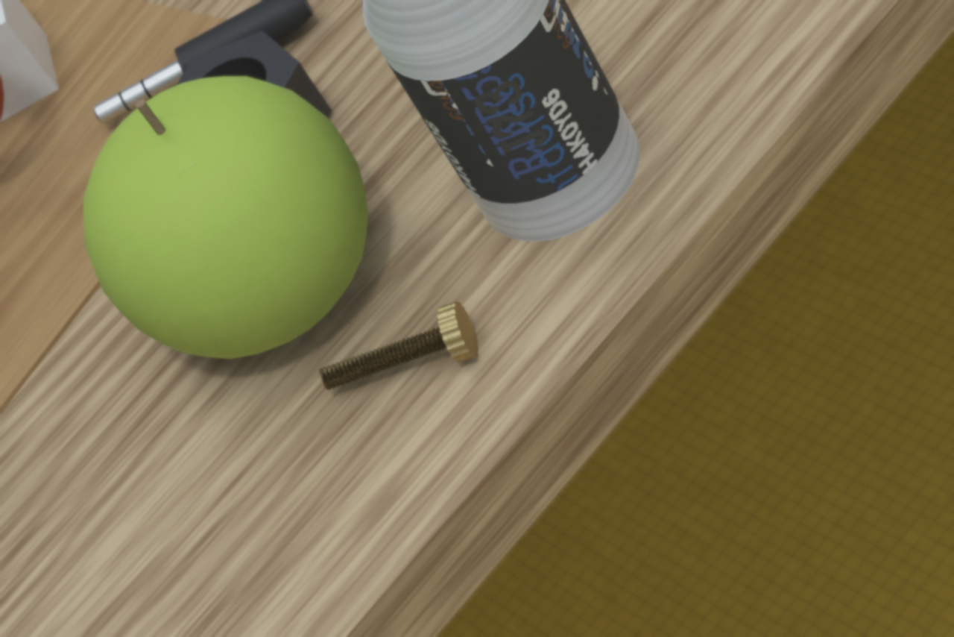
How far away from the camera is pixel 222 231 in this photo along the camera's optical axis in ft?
1.732

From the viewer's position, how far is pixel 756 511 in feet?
4.632

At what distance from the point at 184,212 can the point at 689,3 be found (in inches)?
6.00

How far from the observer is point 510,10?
0.509m

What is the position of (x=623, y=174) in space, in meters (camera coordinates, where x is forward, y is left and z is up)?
(0.556, -0.036, 0.036)

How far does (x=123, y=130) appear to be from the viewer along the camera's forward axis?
550 mm

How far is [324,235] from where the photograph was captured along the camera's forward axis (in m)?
0.540

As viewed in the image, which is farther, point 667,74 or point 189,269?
point 667,74

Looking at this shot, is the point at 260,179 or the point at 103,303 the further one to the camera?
the point at 103,303

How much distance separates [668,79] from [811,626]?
2.689 feet

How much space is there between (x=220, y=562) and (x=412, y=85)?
0.123 meters

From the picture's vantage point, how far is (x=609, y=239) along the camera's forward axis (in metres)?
0.550

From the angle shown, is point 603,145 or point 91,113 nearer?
point 603,145

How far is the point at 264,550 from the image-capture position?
53.4 cm

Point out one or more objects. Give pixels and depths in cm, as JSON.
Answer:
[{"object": "bolt", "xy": [405, 350], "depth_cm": 54.3}]

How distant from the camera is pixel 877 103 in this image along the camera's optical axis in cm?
57.3

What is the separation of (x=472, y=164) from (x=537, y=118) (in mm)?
23

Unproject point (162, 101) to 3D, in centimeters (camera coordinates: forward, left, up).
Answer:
(55.0, 7.8, 5.3)
